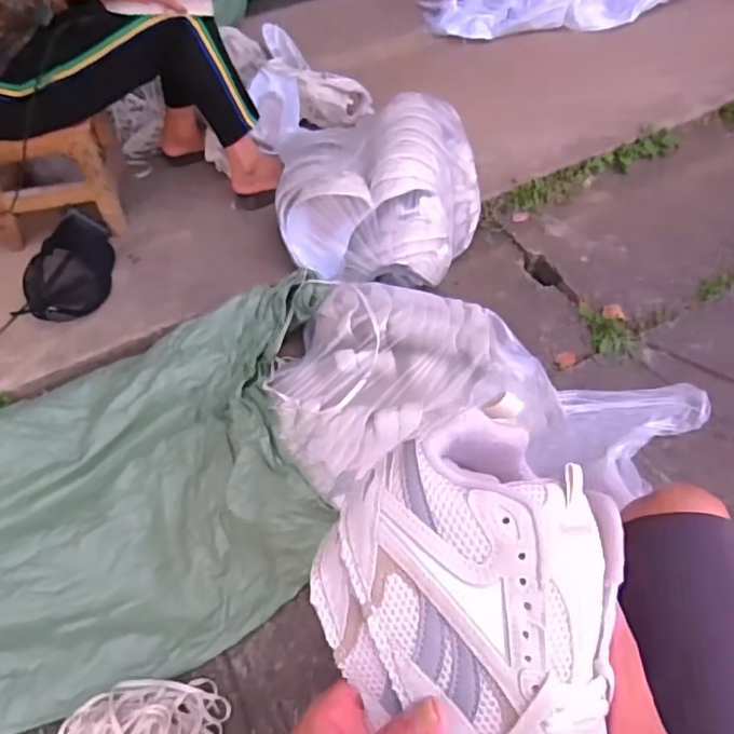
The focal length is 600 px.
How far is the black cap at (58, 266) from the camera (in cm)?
126.0
